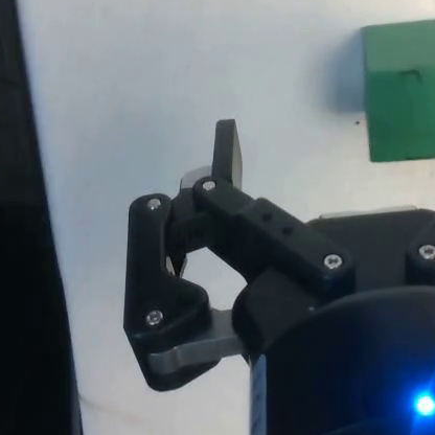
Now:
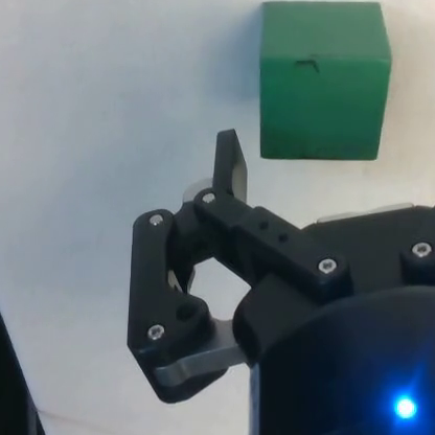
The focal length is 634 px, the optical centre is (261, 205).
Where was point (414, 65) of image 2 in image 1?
out of view
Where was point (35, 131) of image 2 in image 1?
[134, 120]
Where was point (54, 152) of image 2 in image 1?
[148, 140]
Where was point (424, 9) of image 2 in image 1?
out of view
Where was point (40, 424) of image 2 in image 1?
[79, 409]
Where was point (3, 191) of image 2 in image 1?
[93, 175]
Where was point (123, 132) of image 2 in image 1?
hidden
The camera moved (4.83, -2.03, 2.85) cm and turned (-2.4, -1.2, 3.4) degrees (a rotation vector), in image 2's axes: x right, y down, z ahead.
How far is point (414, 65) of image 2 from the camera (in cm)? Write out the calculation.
In image 1: out of view, so can't triangulate
Depth by eye ≈ 29.4 cm
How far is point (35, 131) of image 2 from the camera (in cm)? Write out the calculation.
In image 1: (134, 120)
Lens distortion: small
Corrected for the turn = (134, 120) rotated by (2.4, 1.2, -3.4) degrees = (141, 101)
Shift in x = 141 - 35 = 106 px
Pixels from centre = 141 - 261 = -120 px
Depth = (focal length * move right - pixels from centre * move ahead) / shift = (634 * 4.83 - (-120) * 2.85) / 106 = (3062.22 - (-342)) / 106 = 3404.22 / 106 = 32.1 cm
